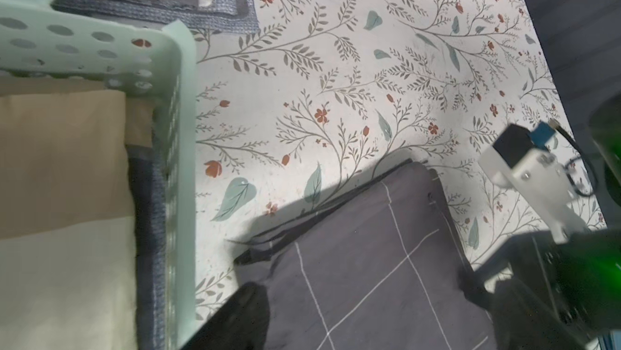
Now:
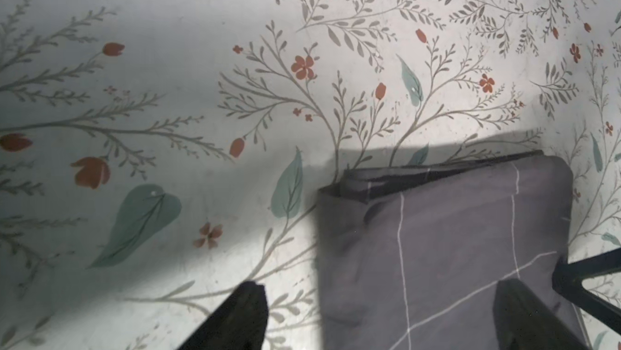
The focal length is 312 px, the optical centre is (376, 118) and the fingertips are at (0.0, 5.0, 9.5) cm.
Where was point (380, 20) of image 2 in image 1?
[365, 88]
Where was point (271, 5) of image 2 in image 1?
[303, 80]
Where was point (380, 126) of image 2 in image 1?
[366, 152]
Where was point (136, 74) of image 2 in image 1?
[235, 117]
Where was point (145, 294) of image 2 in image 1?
[238, 239]
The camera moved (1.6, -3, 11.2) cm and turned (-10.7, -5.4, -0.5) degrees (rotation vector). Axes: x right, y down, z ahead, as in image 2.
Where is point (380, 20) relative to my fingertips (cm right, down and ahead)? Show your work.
In image 1: (365, 88)
Lens distortion: small
With the camera's turn undone = (365, 88) rotated by (10.7, 5.4, 0.5) degrees = (395, 27)
Shift in x = 395 - 380 = 15 px
Pixels from centre = 395 - 376 = 19 px
Depth = (focal length * move right - pixels from centre * move ahead) / shift = (312 * 1.6 - 19 * 11.2) / 15 = (499.2 - 212.8) / 15 = 286.4 / 15 = 19.1 cm
Right of the camera ~ 0.3 cm
Down from the camera ~ -5.6 cm
Offset = (right, down, depth) - fingertips = (0.3, -5.6, 19.1) - (0.0, 5.0, 9.5) = (0.3, -10.6, 9.6) cm
Between the fingers? no
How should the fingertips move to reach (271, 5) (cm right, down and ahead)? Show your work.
In image 1: (303, 80)
Lens distortion: small
With the camera's turn undone = (303, 80) rotated by (10.7, 5.4, 0.5) degrees = (332, 19)
Shift in x = 332 - 271 = 61 px
Pixels from centre = 332 - 376 = -44 px
Depth = (focal length * move right - pixels from centre * move ahead) / shift = (312 * 1.6 - (-44) * 11.2) / 61 = (499.2 - (-492.8)) / 61 = 992 / 61 = 16.3 cm
Right of the camera ~ -5.5 cm
Down from the camera ~ -5.5 cm
Offset = (right, down, depth) - fingertips = (-5.5, -5.5, 16.3) - (0.0, 5.0, 9.5) = (-5.5, -10.5, 6.8) cm
Between the fingers? no
